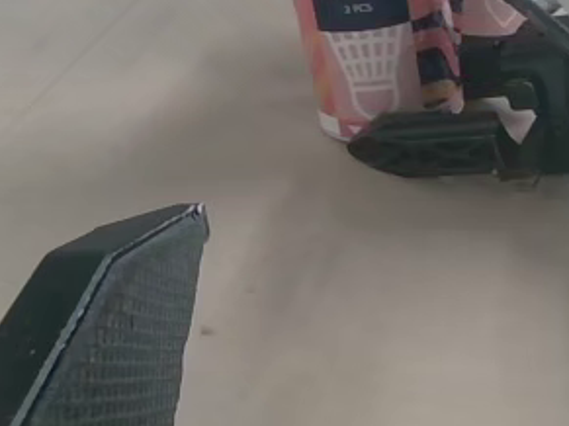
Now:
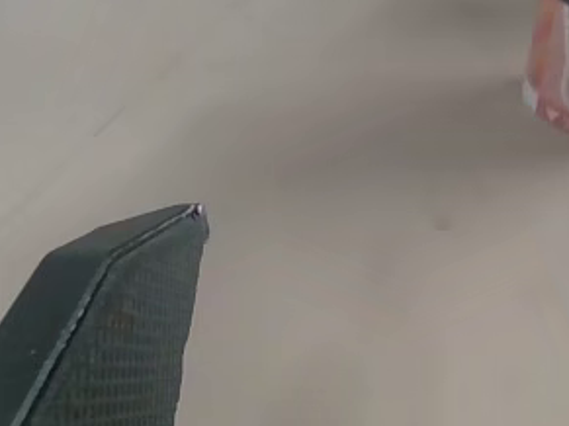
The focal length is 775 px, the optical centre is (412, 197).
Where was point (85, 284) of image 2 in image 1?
on the gripper
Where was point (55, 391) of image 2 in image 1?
on the gripper
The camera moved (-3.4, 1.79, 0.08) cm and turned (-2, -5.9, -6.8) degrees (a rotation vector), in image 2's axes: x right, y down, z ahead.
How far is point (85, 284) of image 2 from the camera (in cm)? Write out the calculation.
Match in image 1: it moves with the camera, so can't triangulate
Estimated depth: about 7.0 cm
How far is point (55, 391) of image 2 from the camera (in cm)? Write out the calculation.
Match in image 1: it moves with the camera, so can't triangulate
Estimated depth: about 6.0 cm
